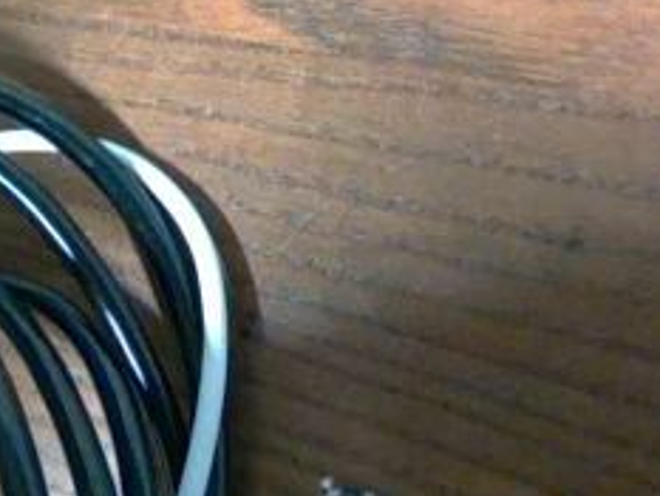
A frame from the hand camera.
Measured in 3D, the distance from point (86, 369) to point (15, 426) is 0.015 meters.
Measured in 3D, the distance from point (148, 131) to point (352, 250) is 0.033 meters.
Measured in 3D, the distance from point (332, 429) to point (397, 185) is 0.030 meters.
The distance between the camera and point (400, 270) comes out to 0.114 meters.
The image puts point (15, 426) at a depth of 0.102 meters.
